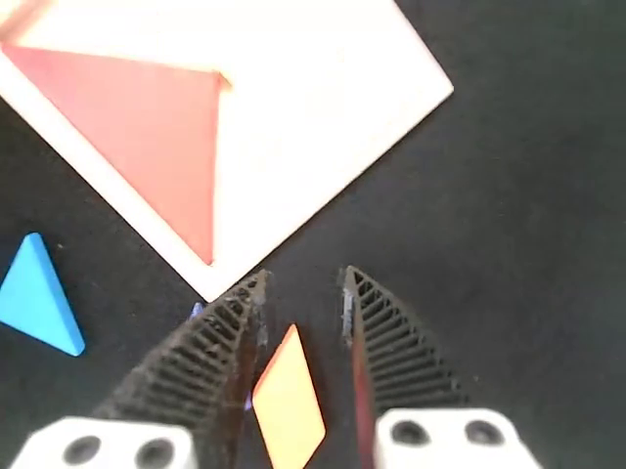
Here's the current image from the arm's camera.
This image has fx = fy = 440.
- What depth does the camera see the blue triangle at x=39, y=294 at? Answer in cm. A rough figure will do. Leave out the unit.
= 16
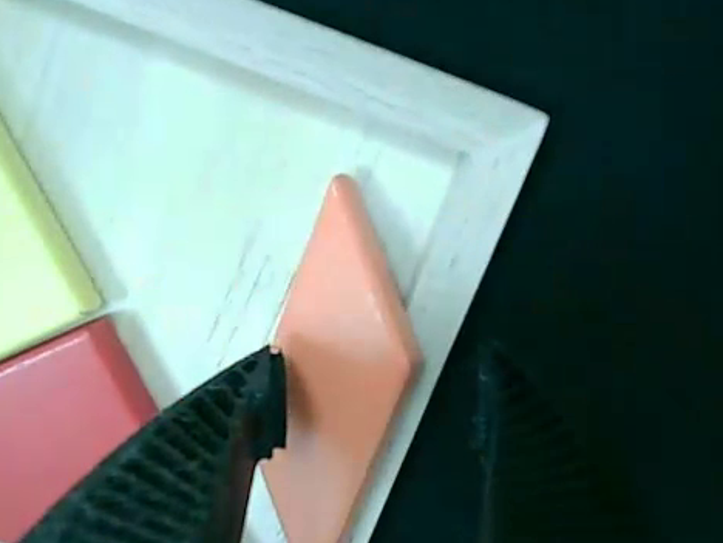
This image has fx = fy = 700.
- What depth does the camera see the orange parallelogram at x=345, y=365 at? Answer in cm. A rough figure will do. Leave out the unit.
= 13
